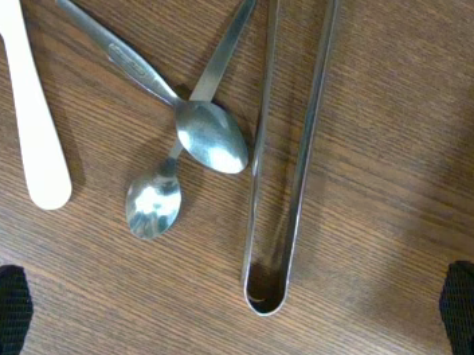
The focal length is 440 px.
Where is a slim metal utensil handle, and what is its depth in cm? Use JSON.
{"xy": [266, 305], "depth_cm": 23.0}
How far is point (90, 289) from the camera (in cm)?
22.7
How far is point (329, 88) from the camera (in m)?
0.234
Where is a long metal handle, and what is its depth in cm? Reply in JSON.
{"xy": [122, 55], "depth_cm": 22.9}
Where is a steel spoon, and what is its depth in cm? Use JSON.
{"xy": [208, 131], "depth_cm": 22.0}
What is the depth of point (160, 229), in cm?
22.6
